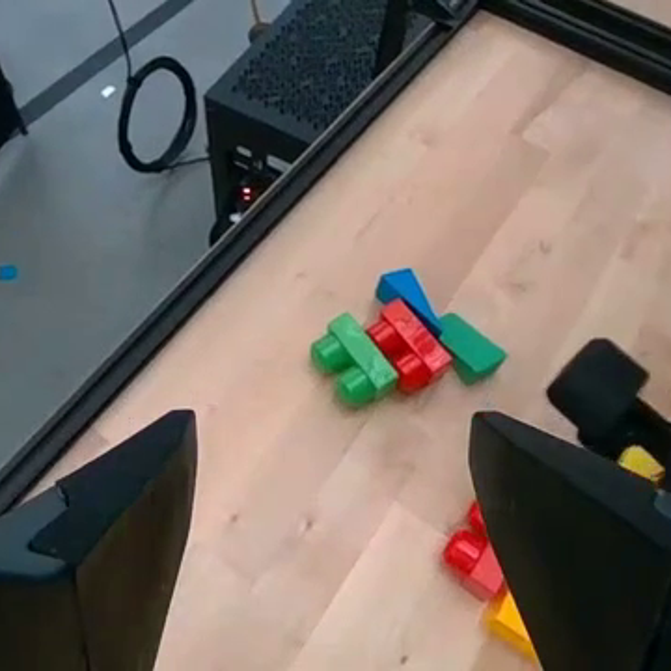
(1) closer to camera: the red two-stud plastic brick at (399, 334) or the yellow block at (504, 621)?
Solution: The yellow block.
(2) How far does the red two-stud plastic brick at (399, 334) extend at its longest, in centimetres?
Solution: Around 6 cm.
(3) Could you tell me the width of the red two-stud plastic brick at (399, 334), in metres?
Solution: Around 0.04 m.
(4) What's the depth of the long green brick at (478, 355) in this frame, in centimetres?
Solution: Around 45 cm.
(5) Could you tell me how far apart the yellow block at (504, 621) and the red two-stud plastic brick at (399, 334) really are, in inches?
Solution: Around 8 in.
